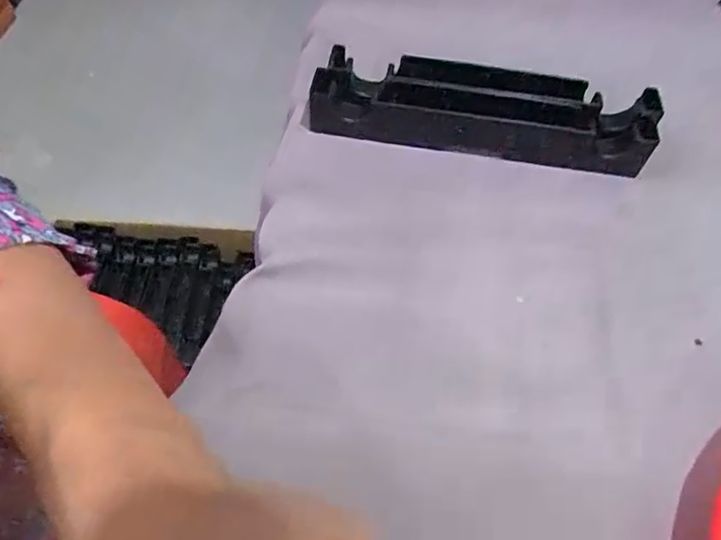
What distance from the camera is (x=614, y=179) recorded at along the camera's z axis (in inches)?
13.97

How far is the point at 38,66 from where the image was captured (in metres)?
1.271

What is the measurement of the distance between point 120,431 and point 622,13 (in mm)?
573

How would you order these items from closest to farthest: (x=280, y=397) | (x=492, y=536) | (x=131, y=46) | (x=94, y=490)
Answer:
1. (x=94, y=490)
2. (x=492, y=536)
3. (x=280, y=397)
4. (x=131, y=46)

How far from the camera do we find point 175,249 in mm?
737

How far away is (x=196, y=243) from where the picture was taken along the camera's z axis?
73.6 cm

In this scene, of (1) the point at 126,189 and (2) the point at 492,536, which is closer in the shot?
(2) the point at 492,536

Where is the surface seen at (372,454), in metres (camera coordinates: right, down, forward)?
(0.005, 0.078, 0.250)

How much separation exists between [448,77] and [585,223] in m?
0.115

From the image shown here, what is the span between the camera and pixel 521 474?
24.6 centimetres

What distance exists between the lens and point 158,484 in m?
0.176

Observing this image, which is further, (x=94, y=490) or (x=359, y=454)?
(x=359, y=454)

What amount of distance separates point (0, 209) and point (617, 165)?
0.322 meters

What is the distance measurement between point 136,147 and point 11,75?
11.63 inches

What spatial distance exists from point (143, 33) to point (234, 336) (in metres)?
1.060

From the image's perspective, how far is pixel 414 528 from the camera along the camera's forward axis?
0.235m

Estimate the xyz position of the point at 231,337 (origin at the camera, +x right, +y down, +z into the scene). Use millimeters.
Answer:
(-59, 31, 275)

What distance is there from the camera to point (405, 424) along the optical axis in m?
0.259

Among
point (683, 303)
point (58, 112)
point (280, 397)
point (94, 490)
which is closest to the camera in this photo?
point (94, 490)

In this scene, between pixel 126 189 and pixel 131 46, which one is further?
pixel 126 189

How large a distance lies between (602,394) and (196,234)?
0.572 meters

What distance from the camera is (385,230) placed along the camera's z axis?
31.4 centimetres

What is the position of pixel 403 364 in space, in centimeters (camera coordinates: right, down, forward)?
(2.0, 4.4, 27.6)
